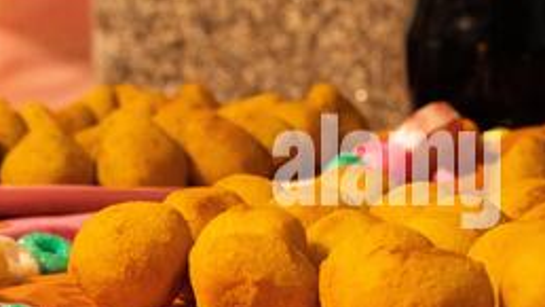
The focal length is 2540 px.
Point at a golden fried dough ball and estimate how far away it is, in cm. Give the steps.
Position in the image: (404, 286)
Edges: (320, 280), (493, 295)
Apparent size = sqrt((493 - 320)^2 + (295 - 280)^2) = 174 px
True size ≈ 4.2 cm
Distance from the camera = focal length * true size / apparent size = 2540 * 4.2 / 174 = 61.3 cm
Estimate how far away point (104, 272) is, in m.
0.650
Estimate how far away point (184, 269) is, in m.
0.657
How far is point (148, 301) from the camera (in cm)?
65.6
